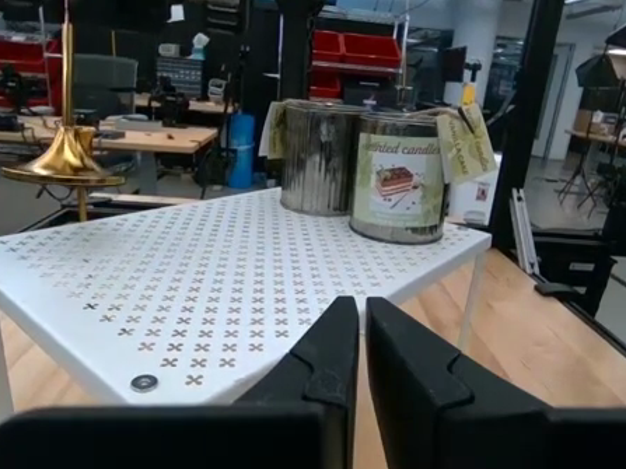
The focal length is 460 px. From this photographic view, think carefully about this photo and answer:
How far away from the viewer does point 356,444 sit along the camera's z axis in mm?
350

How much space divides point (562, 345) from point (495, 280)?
0.553 ft

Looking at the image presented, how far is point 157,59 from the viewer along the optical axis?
311.2 cm

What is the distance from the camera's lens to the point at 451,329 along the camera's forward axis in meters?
0.501

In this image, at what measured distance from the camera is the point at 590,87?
3.378m

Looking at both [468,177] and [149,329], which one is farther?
[468,177]

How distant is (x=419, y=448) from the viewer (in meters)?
0.066

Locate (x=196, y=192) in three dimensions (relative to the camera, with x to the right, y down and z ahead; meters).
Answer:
(-0.757, -0.273, 2.982)

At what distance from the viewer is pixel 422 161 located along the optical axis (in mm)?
318

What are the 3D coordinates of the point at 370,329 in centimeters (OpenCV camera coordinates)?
(1.2, 2.0, 9.5)

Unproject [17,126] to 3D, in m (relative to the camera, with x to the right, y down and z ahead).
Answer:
(-1.179, -0.430, 1.825)

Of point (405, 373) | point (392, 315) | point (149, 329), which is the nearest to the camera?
point (405, 373)

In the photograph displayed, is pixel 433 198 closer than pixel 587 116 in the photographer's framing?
Yes

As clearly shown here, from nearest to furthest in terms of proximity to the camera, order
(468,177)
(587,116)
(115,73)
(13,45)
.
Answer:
(468,177) < (115,73) < (13,45) < (587,116)

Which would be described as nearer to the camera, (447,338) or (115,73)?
(447,338)

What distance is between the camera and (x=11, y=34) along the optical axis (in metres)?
2.747

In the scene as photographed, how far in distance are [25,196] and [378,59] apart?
2657 millimetres

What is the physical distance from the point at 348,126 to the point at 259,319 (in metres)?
0.210

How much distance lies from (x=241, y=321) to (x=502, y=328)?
39.6 centimetres

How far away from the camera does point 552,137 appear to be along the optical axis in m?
3.702

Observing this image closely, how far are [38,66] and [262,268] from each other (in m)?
3.157

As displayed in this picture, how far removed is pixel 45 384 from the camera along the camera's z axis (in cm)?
37.0

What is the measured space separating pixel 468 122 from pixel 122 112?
2.603 m
